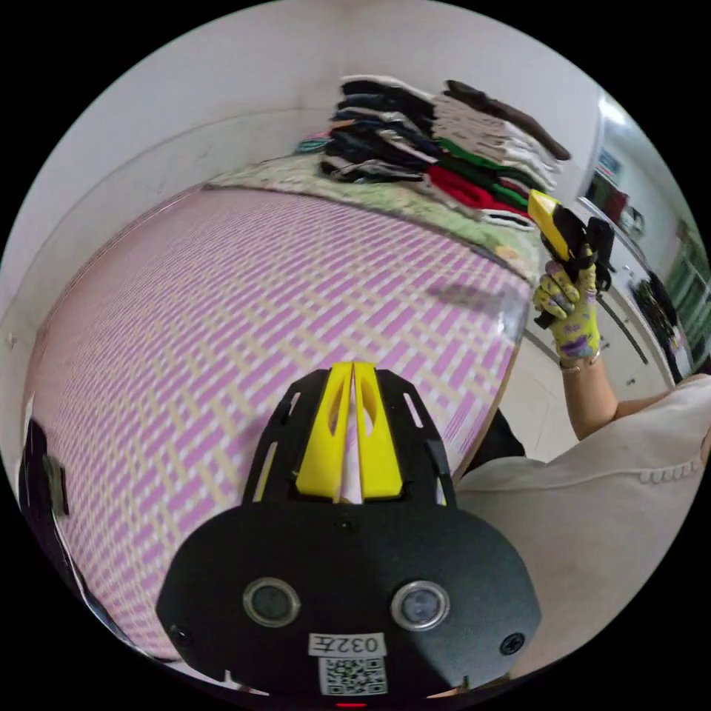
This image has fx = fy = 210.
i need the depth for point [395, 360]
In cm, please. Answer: ~24.4 centimeters
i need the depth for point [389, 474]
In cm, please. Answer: ~6.6 centimeters
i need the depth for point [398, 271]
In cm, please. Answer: ~34.4 centimeters
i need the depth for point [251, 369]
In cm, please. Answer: ~23.1 centimeters
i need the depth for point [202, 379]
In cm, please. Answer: ~22.0 centimeters
